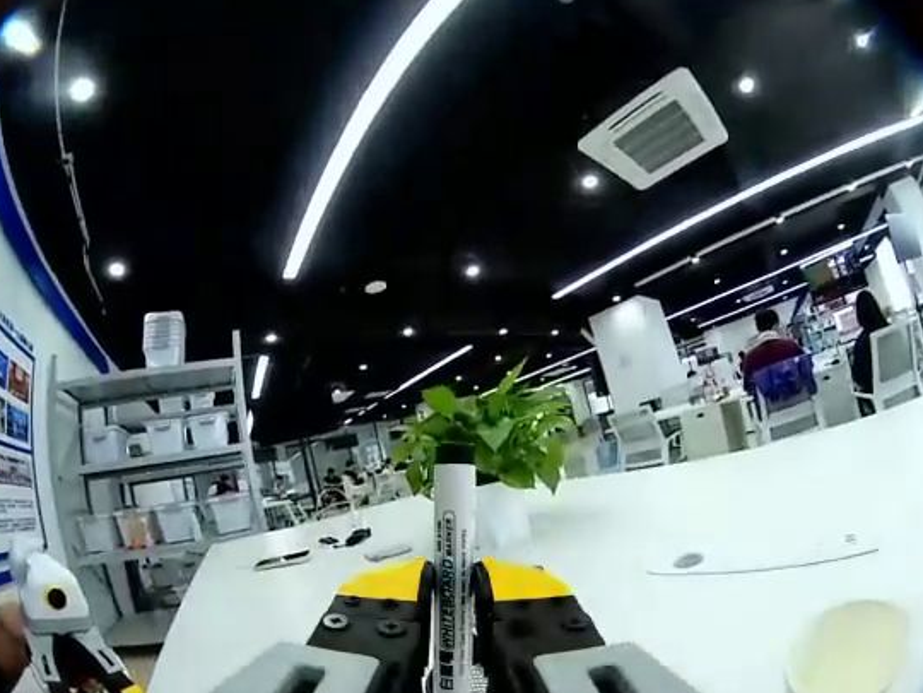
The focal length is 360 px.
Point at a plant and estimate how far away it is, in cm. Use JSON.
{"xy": [513, 425], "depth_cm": 62.4}
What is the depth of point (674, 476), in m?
0.732
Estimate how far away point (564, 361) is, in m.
5.339
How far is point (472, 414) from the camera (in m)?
0.676
